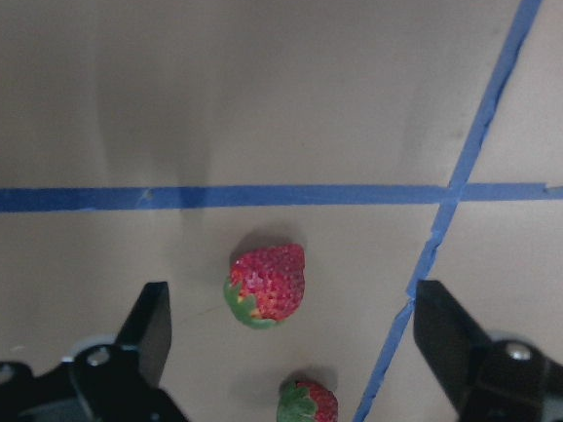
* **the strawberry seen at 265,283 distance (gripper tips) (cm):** 1.9
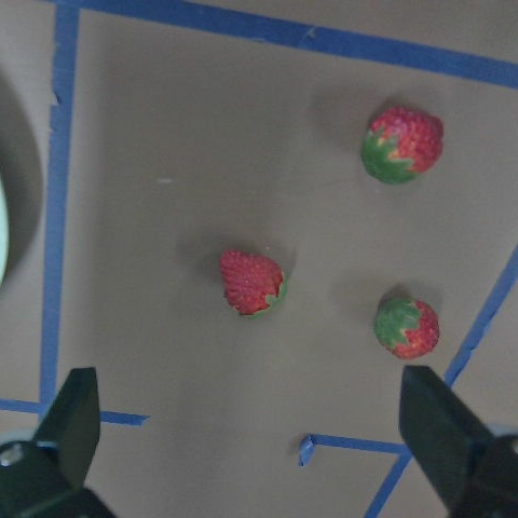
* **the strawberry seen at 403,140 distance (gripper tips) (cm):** 11.6
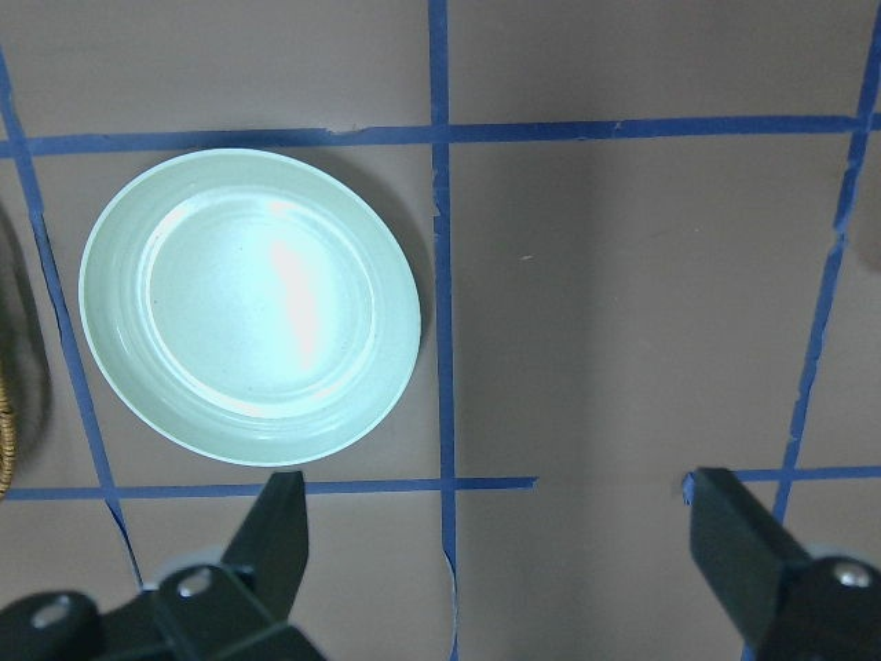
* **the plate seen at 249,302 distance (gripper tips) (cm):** 27.4
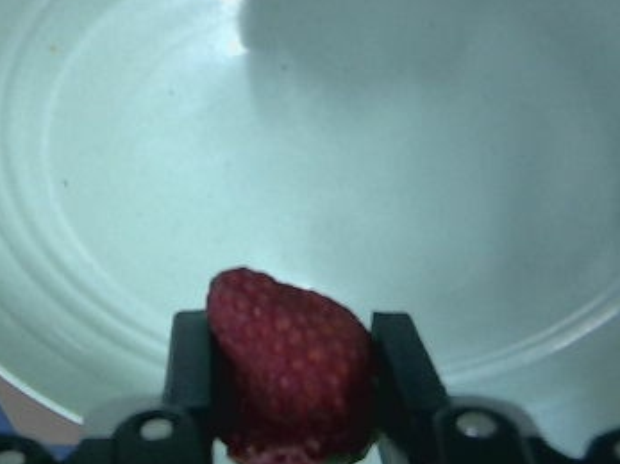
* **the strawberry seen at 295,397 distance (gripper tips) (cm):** 3.1
